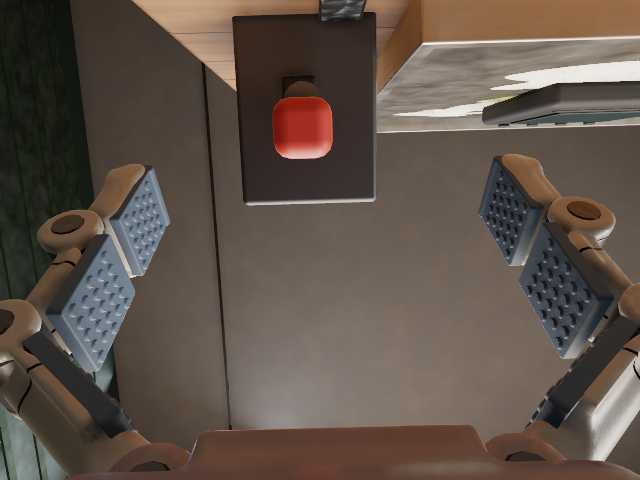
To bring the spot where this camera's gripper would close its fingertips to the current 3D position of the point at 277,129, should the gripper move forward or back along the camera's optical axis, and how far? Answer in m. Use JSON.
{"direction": "forward", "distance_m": 0.053}

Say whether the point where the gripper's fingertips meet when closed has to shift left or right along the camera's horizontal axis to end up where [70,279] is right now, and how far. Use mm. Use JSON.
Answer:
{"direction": "left", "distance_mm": 57}

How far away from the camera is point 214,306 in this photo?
171.5 cm

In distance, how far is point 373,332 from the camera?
5.702 feet

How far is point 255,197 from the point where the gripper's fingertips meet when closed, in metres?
0.177

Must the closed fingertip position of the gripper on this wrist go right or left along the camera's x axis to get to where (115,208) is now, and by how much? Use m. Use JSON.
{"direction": "left", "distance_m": 0.056}

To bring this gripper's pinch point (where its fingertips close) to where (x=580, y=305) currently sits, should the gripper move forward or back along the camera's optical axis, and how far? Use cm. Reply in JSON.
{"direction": "back", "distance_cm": 4.8}

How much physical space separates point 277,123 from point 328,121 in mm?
23

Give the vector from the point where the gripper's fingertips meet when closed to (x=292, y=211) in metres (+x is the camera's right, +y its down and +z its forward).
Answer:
(-0.109, -0.095, 1.507)

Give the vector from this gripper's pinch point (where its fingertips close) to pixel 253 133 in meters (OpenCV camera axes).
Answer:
(-0.049, -0.059, 0.161)

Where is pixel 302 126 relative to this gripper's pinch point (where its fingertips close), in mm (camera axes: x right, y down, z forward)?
(-9, -34, 51)

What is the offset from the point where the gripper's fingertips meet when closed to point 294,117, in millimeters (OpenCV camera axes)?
(-13, -38, 50)

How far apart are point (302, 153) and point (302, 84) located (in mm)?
40

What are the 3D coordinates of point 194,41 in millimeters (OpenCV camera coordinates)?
(-102, -162, 342)

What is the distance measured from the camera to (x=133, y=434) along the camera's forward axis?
73 millimetres

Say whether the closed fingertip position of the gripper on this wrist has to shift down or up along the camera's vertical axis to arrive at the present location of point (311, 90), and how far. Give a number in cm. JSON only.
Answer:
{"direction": "up", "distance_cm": 5.7}

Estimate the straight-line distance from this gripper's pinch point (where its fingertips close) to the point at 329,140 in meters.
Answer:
0.063

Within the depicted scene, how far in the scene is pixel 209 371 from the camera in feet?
5.796

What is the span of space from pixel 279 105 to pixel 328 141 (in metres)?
0.027

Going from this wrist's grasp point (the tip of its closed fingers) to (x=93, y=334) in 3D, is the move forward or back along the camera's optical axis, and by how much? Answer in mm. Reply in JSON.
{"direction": "back", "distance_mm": 43}
